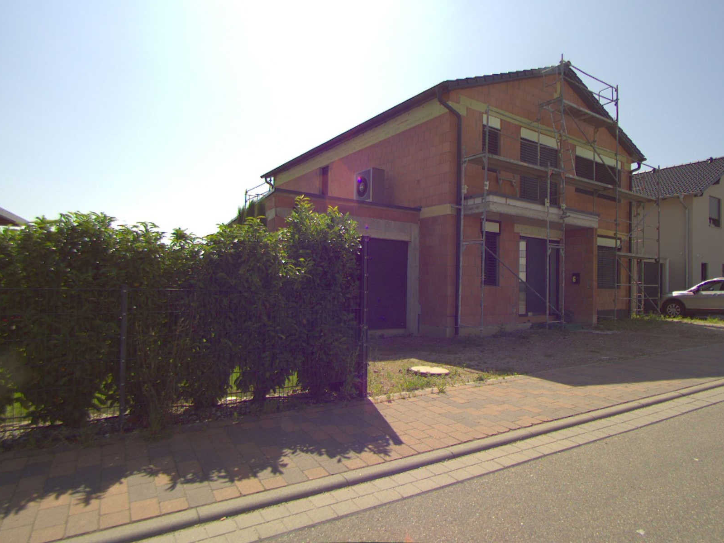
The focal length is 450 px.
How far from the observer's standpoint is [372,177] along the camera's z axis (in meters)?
12.7

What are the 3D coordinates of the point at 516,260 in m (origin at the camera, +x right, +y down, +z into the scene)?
(4.49, -0.30, 12.81)

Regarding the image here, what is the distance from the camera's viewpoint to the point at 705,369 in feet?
22.8

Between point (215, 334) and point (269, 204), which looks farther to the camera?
point (269, 204)

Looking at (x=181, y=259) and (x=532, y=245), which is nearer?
(x=181, y=259)

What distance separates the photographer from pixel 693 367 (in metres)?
7.10

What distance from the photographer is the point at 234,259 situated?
186 inches

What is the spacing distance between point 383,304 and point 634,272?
34.9ft

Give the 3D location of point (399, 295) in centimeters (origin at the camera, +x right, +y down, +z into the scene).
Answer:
(103, 62, 1207)

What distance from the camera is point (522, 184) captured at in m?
13.2

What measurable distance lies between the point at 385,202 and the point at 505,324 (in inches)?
189

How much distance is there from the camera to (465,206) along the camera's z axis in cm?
1116

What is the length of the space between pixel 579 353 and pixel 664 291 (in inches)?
506

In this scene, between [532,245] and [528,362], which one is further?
[532,245]

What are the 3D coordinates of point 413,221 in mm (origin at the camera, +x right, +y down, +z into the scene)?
(1395, -1318, 12064)

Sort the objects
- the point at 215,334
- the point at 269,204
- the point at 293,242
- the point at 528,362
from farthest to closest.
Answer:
the point at 269,204, the point at 528,362, the point at 293,242, the point at 215,334

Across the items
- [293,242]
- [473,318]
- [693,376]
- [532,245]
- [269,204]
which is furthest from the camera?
[532,245]

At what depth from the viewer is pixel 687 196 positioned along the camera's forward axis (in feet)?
65.1

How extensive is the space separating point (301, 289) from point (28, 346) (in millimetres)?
2506

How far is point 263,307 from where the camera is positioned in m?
4.93

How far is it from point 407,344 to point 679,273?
16.7 meters

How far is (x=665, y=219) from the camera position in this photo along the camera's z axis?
2056 centimetres

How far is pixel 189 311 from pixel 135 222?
3.40 ft
